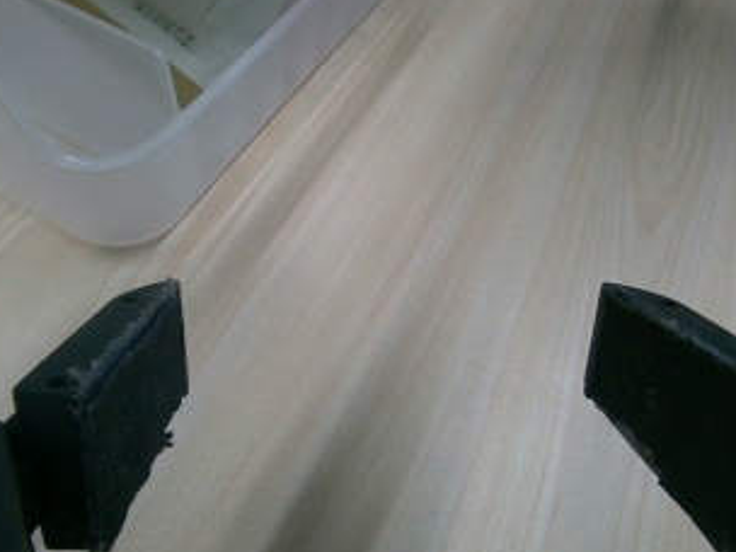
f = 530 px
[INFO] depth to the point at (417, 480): 0.150 m
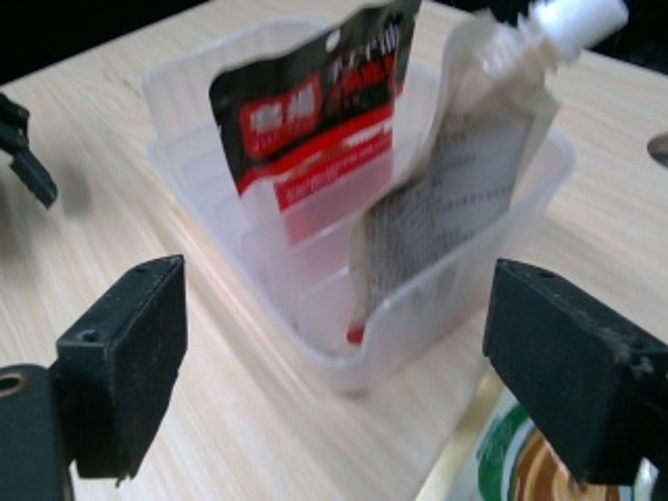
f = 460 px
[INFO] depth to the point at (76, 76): 0.493 m
